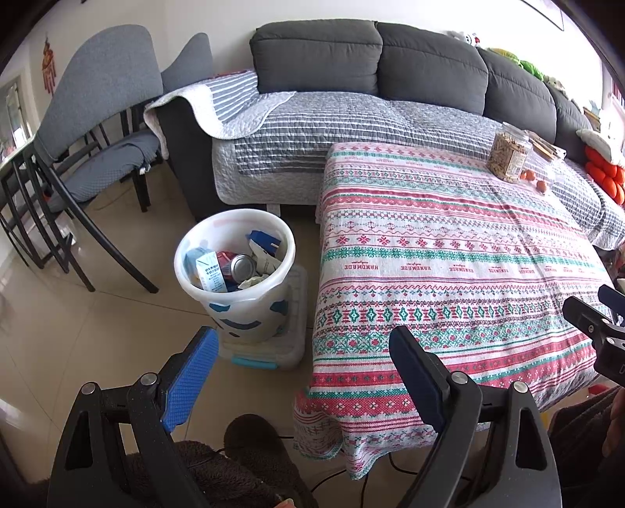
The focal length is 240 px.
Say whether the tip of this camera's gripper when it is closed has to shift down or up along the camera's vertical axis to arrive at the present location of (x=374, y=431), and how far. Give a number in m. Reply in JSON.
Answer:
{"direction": "down", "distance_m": 0.123}

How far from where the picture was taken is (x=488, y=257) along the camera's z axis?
302 millimetres

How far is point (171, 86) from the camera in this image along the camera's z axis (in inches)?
22.99

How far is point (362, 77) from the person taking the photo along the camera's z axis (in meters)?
0.846

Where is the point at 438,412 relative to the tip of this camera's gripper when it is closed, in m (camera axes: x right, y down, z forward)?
(0.043, 0.013, -0.073)

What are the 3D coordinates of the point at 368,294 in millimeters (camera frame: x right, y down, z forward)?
(74, 37, 276)

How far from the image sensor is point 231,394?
51.0 centimetres

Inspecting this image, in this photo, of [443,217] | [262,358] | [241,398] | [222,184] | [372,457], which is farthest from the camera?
[222,184]

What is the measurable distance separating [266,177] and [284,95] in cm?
47.7

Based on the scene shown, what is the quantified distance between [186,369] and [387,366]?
198 millimetres

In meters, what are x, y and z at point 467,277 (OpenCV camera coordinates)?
(0.227, 0.019, 0.282)

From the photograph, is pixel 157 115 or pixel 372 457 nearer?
pixel 372 457

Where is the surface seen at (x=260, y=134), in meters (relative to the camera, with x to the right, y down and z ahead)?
(-0.133, -0.378, 0.624)

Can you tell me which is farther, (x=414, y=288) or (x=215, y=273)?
(x=215, y=273)

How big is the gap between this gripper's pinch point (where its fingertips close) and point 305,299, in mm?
409

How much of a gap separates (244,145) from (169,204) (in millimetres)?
695

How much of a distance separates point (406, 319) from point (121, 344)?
819 millimetres

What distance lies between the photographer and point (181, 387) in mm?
69

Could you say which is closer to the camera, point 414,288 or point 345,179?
point 414,288

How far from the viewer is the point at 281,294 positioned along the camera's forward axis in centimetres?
39.8

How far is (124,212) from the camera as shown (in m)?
1.103

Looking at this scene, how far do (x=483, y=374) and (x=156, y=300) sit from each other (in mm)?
875

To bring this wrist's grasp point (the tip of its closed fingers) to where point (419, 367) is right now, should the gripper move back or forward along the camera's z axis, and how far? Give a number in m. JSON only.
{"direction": "back", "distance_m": 0.054}

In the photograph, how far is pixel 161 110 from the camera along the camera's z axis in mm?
553

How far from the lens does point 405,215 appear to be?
37.3 cm

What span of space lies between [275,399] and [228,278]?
318mm

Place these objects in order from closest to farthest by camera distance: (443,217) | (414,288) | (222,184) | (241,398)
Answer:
(414,288)
(443,217)
(241,398)
(222,184)
